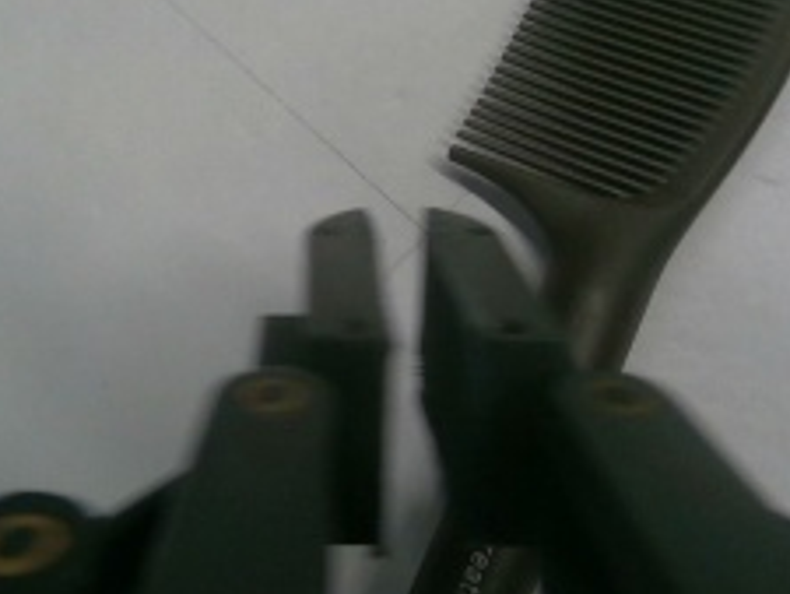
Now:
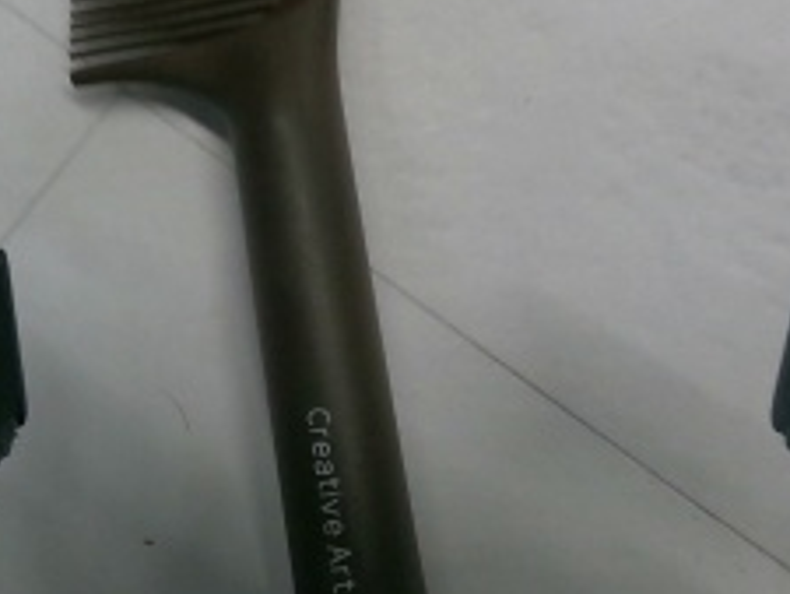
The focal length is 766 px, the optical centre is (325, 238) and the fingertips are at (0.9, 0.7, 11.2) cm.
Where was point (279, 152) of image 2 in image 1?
[580, 319]
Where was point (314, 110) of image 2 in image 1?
[621, 299]
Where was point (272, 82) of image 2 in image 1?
[603, 258]
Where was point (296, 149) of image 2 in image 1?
[595, 322]
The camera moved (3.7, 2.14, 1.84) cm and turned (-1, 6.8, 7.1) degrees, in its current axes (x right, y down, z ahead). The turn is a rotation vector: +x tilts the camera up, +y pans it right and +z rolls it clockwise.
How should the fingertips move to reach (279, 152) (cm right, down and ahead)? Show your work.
In image 1: (580, 319)
Lens distortion: small
Without the rotation = (580, 319) rotated by (1, -6.8, -7.1) degrees = (489, 278)
Parallax in x = 489 - 279 = 210 px
Pixels from centre = 489 - 325 = 164 px
Depth = (focal length · move right - pixels from centre · move ahead) / parallax = (766 · 3.7 - 164 · 1.84) / 210 = (2834.2 - 301.76) / 210 = 2532.44 / 210 = 12.1 cm
Right of the camera = (x - centre x) · depth / focal length = (279 - 325) · 12.1 / 766 = -0.7 cm
Down from the camera = (y - centre y) · depth / focal length = (152 - 238) · 12.1 / 766 = -1.4 cm
From the fingertips = (right, down, depth) - fingertips = (-0.7, -1.4, 12.1) - (0.9, 0.7, 11.2) = (-1.6, -2.1, 0.9) cm
Would closing now pinch that exact spot? maybe
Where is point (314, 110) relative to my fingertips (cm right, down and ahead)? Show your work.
In image 1: (621, 299)
Lens distortion: small
Without the rotation = (621, 299) rotated by (1, -6.8, -7.1) degrees = (525, 253)
Parallax in x = 525 - 314 = 211 px
Pixels from centre = 525 - 325 = 200 px
Depth = (focal length · move right - pixels from centre · move ahead) / parallax = (766 · 3.7 - 200 · 1.84) / 211 = (2834.2 - 368) / 211 = 2466.2 / 211 = 11.7 cm
Right of the camera = (x - centre x) · depth / focal length = (314 - 325) · 11.7 / 766 = -0.2 cm
Down from the camera = (y - centre y) · depth / focal length = (110 - 238) · 11.7 / 766 = -2.0 cm
From the fingertips = (right, down, depth) - fingertips = (-0.2, -2.0, 11.7) - (0.9, 0.7, 11.2) = (-1.1, -2.7, 0.5) cm
Would closing now pinch that exact spot? no
